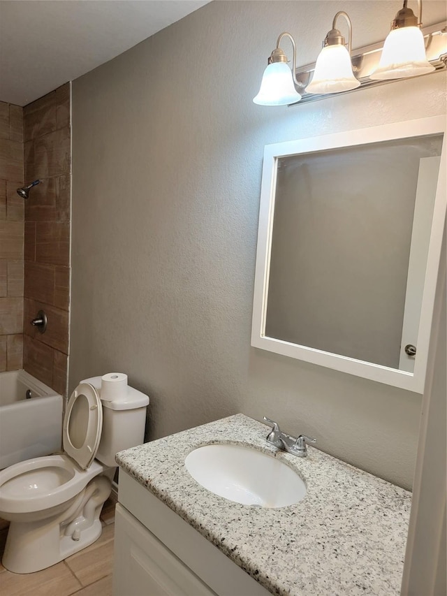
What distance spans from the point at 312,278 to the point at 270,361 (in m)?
0.36

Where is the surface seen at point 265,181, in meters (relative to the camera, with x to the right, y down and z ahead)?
(0.15, -0.43, 1.51)

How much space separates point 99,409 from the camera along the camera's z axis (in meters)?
1.98

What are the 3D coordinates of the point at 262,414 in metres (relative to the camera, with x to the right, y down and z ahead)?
(0.15, 0.45, 1.60)

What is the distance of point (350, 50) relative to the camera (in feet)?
4.08

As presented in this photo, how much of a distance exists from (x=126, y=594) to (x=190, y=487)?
1.67 ft

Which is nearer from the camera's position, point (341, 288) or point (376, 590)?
point (376, 590)

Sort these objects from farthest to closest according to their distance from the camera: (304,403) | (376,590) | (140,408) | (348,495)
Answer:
(140,408) > (304,403) > (348,495) > (376,590)

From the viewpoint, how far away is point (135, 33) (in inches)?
77.9

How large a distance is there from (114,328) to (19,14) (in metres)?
1.56

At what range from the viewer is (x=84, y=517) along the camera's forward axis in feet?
7.14

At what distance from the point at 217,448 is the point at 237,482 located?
0.14 meters

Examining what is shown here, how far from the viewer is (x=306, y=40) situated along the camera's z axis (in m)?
1.39

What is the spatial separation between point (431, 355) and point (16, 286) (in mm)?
3341

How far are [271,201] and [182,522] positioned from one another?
1.07 m

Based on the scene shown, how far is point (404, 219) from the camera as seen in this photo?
3.91 ft

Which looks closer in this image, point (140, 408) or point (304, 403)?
point (304, 403)

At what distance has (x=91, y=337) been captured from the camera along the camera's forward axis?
2.57 metres

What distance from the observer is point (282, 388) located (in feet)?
5.01

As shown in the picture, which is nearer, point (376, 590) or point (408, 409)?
point (376, 590)

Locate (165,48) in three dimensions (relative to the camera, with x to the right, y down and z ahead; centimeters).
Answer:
(-27, -117, 193)

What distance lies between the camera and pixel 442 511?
18.3 inches

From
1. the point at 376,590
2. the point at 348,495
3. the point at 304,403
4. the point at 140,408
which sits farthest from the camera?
the point at 140,408
